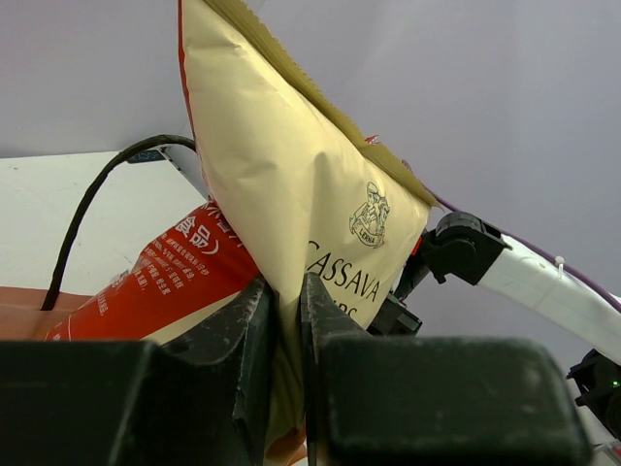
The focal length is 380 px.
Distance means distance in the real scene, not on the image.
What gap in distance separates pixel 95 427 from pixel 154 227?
2.271 feet

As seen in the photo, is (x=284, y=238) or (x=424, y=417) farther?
(x=284, y=238)

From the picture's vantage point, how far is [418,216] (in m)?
0.178

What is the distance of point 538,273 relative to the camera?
1.333ft

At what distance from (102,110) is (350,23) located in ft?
1.544

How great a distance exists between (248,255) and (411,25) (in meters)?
0.673

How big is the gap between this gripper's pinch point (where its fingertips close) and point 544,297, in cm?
38.1

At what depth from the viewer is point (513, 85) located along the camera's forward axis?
0.618 meters

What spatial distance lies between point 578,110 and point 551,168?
0.094 metres

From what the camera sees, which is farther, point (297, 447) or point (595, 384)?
point (595, 384)

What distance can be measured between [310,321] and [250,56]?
0.281 ft

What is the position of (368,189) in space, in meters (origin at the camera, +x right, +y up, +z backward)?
(0.026, 0.018, -0.150)

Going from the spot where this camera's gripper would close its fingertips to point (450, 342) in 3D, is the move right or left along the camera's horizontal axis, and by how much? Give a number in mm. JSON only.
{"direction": "right", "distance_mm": 19}

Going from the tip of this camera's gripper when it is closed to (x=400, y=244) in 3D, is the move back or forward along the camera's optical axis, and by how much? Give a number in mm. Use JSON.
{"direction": "forward", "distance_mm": 21}

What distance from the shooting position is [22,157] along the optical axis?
23.20 inches

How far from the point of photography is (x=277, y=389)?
0.392ft

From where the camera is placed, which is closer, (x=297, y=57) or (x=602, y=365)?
(x=602, y=365)

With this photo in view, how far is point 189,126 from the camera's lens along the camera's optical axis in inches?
35.56

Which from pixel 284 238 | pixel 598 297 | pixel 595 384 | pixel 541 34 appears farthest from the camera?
pixel 541 34

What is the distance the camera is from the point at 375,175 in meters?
0.156

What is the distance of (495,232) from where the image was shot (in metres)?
0.440

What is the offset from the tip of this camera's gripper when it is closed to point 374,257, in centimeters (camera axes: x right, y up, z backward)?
(3.5, 0.8, -1.2)

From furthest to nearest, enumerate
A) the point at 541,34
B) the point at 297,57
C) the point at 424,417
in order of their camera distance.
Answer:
1. the point at 297,57
2. the point at 541,34
3. the point at 424,417

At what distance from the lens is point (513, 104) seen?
0.625 metres

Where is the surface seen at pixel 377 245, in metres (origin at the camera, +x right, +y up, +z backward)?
(0.032, -0.004, -0.161)

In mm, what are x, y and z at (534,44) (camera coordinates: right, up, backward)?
(363, 302, -592)

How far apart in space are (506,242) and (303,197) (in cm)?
37.0
